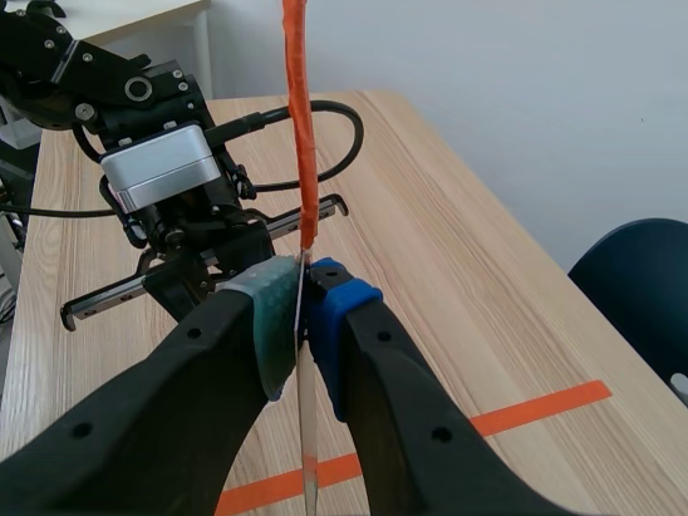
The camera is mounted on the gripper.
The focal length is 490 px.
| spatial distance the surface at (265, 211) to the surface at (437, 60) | 59 cm. |
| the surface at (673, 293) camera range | 53 cm. |
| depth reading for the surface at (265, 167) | 72 cm. |
